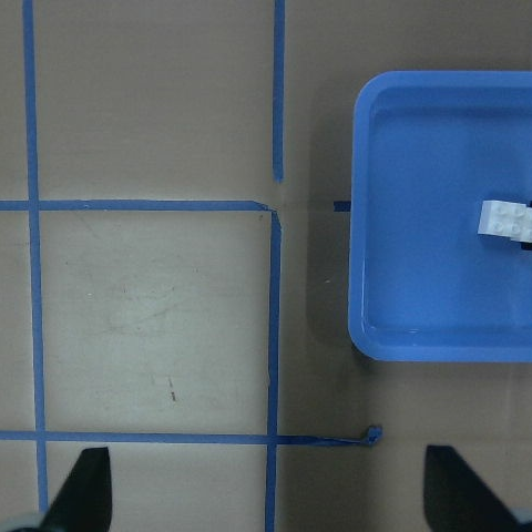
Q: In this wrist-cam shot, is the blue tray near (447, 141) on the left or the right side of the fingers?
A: right
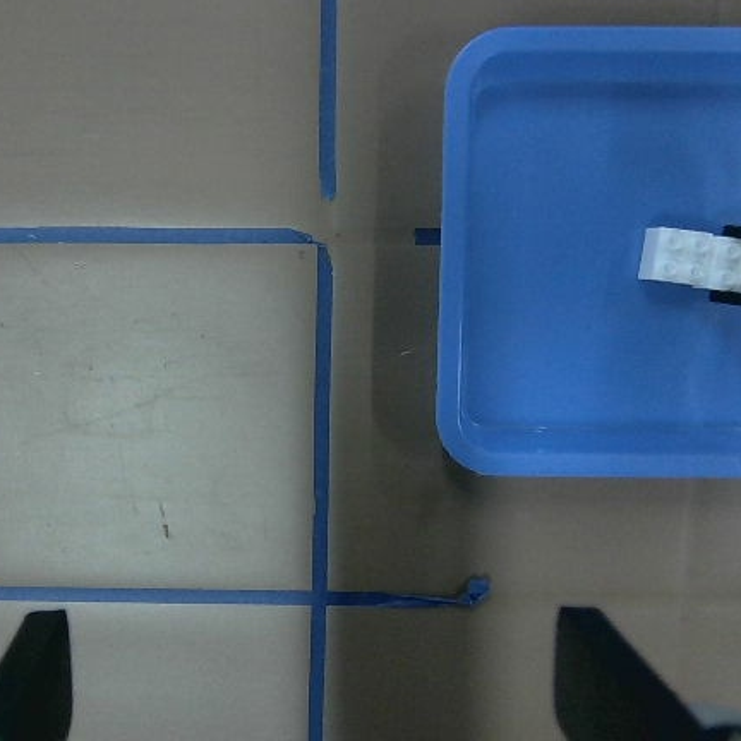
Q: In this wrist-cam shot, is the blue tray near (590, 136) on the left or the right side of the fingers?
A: right
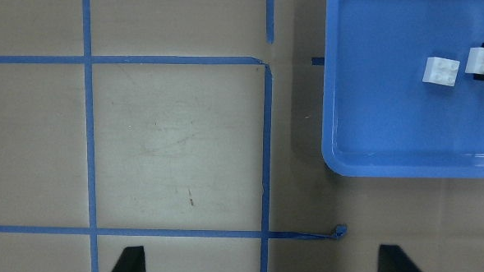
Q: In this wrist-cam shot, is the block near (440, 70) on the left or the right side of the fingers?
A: right
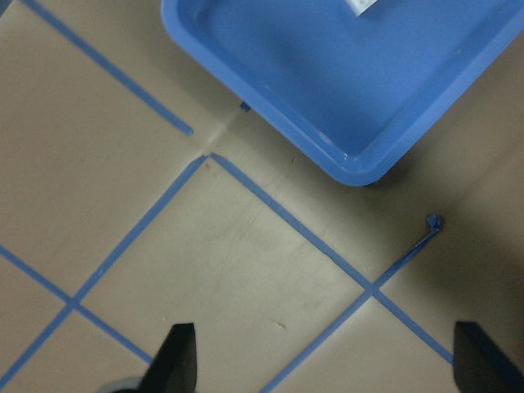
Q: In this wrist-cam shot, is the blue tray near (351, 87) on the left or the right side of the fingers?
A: right
